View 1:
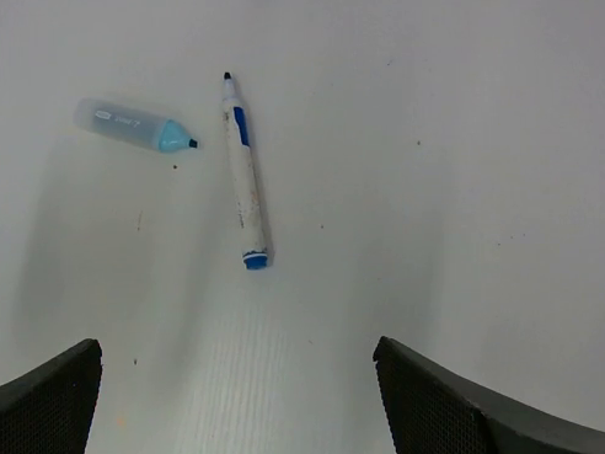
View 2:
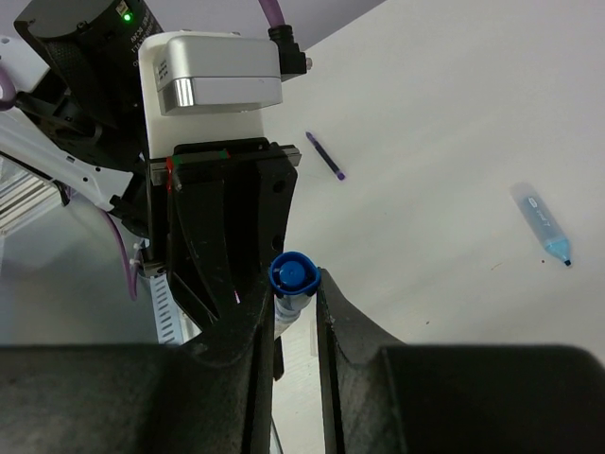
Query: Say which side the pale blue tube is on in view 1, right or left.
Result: Left
